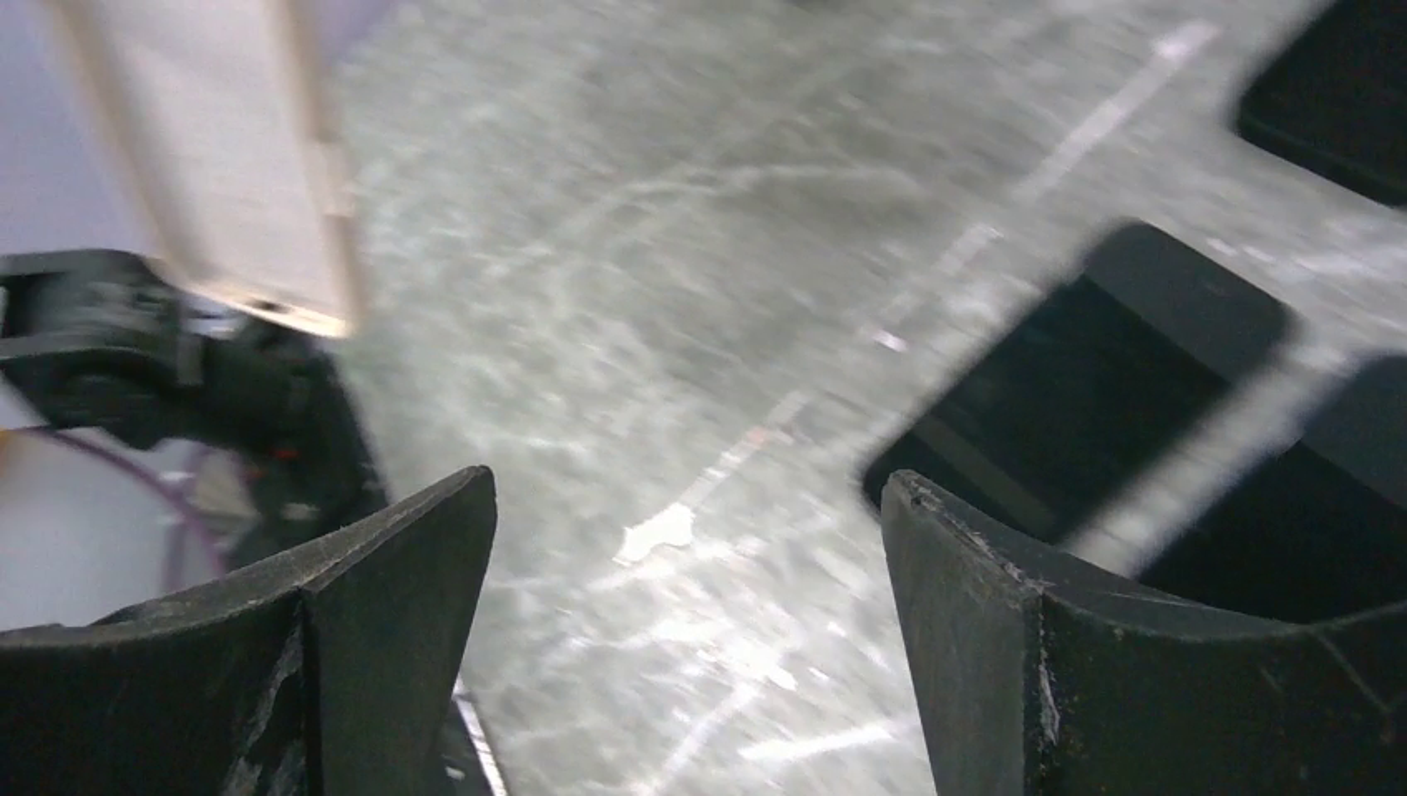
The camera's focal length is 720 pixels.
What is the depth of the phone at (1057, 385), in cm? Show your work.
Actual size: about 6.5 cm
Endpoints: (1008, 334), (1138, 469)
Size in pixels = sqrt((1138 - 1008)^2 + (469 - 334)^2) = 187 px
Distance = focal length * actual size / size in pixels = 720 * 6.5 / 187 = 25.0 cm
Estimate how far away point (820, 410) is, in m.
0.30
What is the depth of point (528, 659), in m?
0.33
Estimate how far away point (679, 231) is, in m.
0.37
